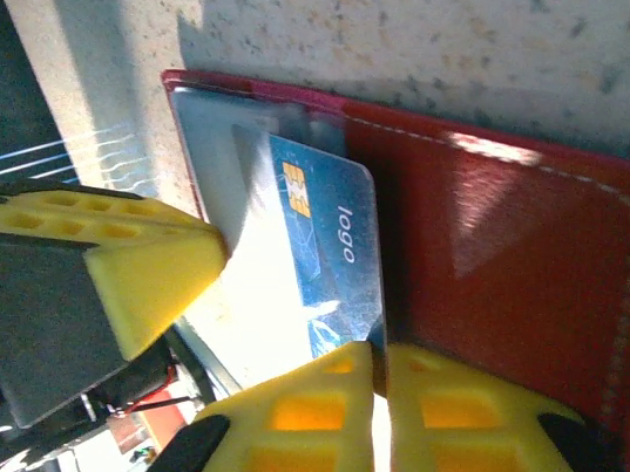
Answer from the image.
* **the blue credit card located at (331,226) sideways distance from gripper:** 10 mm to the left
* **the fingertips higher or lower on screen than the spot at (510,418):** higher
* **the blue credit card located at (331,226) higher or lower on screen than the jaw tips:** higher
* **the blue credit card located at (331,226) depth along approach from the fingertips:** 9 mm
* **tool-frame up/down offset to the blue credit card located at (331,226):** 28 mm up
